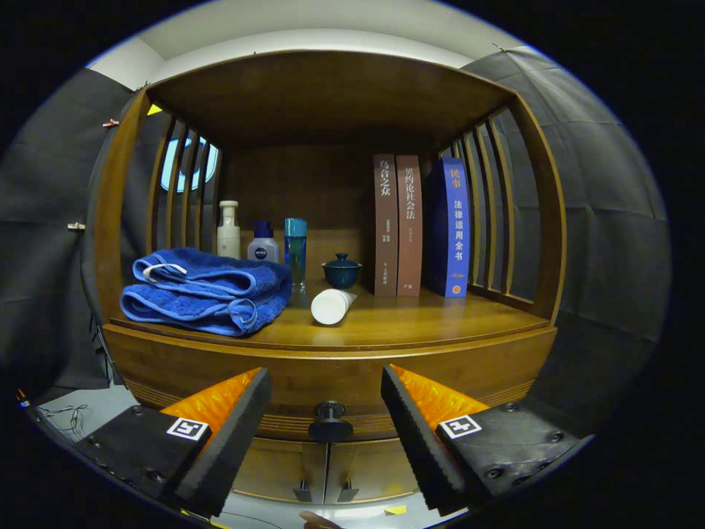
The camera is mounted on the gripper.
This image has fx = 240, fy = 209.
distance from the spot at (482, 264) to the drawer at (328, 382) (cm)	38.7
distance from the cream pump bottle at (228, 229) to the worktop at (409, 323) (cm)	36.0
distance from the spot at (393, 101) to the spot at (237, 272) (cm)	40.7
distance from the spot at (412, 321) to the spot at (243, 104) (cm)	48.5
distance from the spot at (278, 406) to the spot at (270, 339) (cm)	7.6
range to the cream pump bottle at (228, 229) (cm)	40.3
